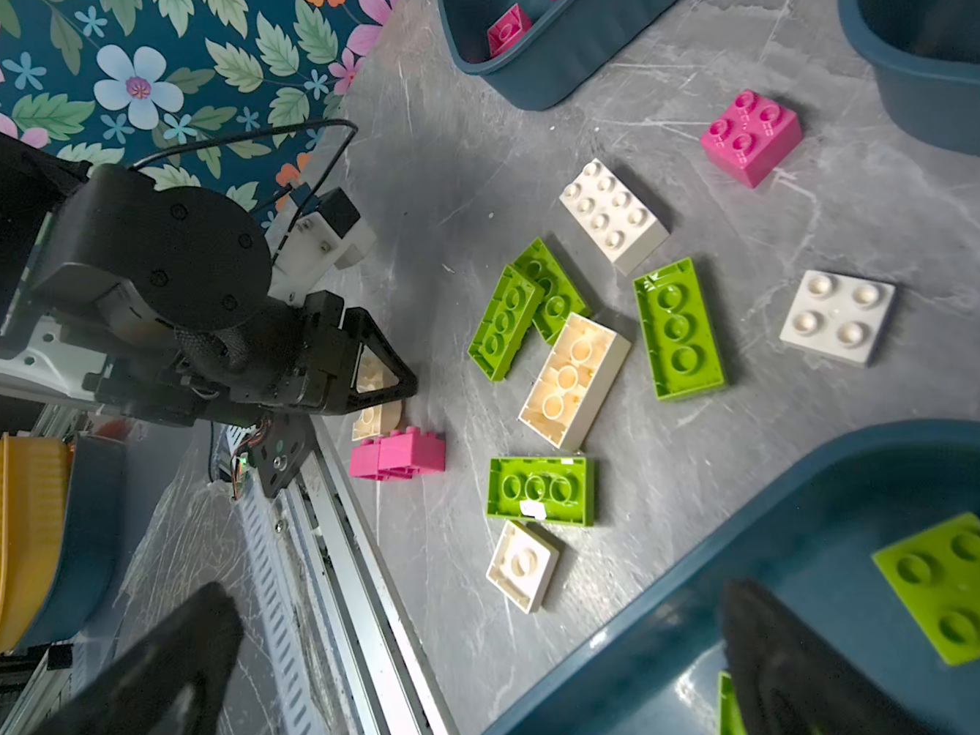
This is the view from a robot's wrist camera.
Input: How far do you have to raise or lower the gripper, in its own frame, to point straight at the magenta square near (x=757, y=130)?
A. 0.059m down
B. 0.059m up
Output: B.
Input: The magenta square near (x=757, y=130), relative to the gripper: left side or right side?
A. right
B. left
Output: A.
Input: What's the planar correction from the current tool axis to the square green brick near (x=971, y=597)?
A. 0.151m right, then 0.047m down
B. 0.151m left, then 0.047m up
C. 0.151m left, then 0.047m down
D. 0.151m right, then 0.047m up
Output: A.
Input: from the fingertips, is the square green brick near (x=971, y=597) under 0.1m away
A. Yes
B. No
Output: B.
